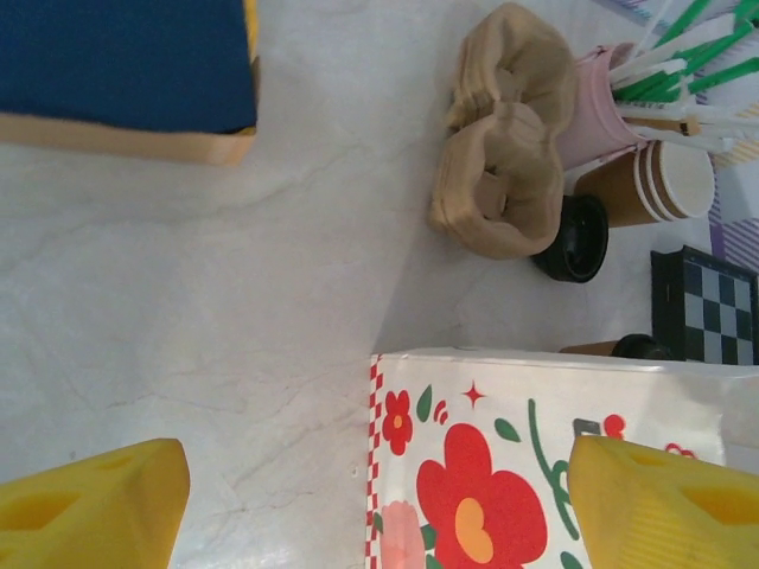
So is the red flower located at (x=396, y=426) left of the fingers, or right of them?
right
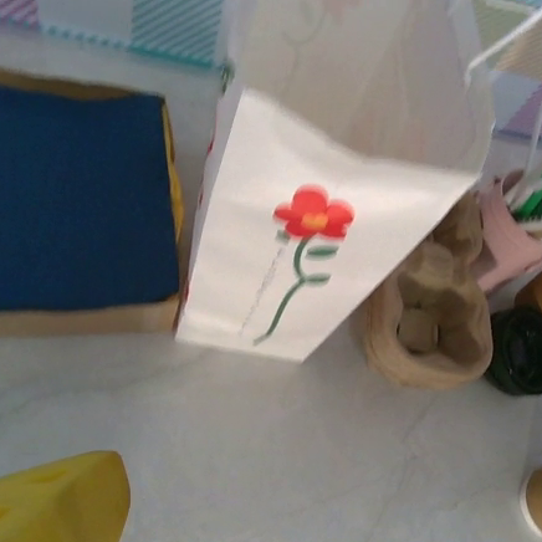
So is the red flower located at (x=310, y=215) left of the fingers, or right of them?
left
